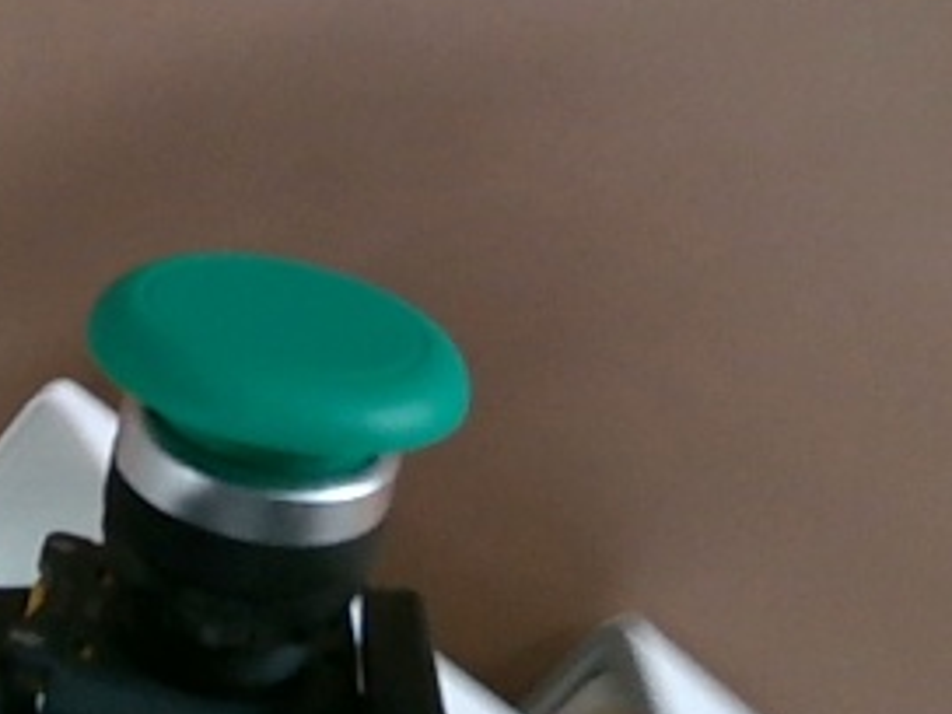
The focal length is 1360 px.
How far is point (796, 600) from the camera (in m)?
0.40
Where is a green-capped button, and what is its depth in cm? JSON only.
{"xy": [288, 369], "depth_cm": 13.2}
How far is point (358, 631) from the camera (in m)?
0.14
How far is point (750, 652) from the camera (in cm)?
40.8
